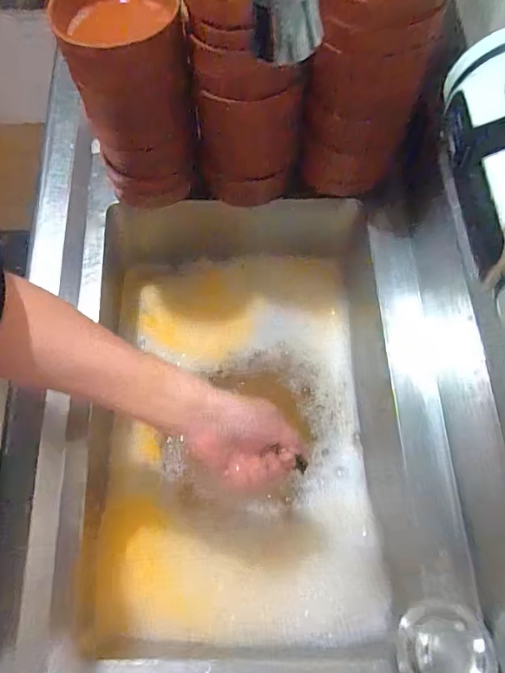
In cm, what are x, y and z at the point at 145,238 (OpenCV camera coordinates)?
(-15.6, -14.1, 68.0)

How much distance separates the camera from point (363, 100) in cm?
48.5

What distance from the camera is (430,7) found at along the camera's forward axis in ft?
1.33

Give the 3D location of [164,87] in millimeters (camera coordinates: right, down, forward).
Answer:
(-85, -236, 453)

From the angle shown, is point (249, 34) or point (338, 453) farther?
point (338, 453)

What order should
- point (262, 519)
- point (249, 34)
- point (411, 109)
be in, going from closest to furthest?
point (249, 34) < point (411, 109) < point (262, 519)

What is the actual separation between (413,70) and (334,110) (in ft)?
0.25

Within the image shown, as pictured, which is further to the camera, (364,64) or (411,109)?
(411,109)

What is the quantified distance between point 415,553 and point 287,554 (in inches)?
5.71

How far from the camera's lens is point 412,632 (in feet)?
1.52

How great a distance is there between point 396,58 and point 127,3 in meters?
0.26

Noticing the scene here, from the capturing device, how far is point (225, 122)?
492 millimetres

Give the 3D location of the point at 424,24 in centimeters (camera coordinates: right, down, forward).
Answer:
(13.9, -25.8, 42.0)

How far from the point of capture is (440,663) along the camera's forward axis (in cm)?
44.4

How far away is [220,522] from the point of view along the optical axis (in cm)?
61.8

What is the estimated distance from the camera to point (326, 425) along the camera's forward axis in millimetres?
696

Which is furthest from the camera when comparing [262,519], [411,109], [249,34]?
[262,519]

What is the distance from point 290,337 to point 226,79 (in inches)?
14.53

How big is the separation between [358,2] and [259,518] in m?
0.56

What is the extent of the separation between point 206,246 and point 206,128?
0.23 m

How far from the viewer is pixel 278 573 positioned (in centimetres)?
58.5

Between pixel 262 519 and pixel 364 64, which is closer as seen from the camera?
pixel 364 64

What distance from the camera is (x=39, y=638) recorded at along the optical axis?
1.736 feet
